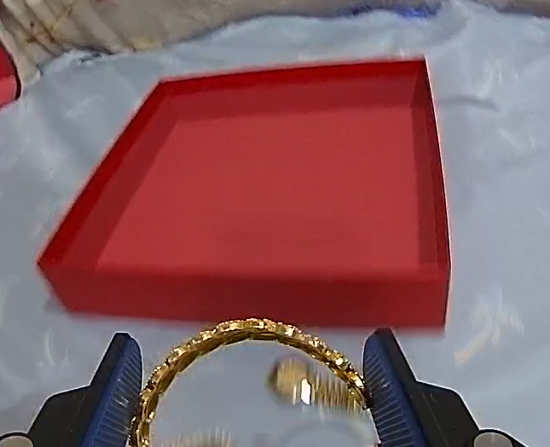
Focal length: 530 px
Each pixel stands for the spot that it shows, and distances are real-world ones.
the spot at pixel (177, 124)–the spot at pixel (413, 2) distance: 29 centimeters
depth of the spot at pixel (218, 210): 39 centimeters
the spot at pixel (181, 396) distance from lens: 27 centimeters
farther target (the spot at pixel (347, 248), the spot at pixel (177, 124)): the spot at pixel (177, 124)
the spot at pixel (230, 130) depth: 47 centimeters
the spot at pixel (232, 159) depth estimate: 44 centimeters
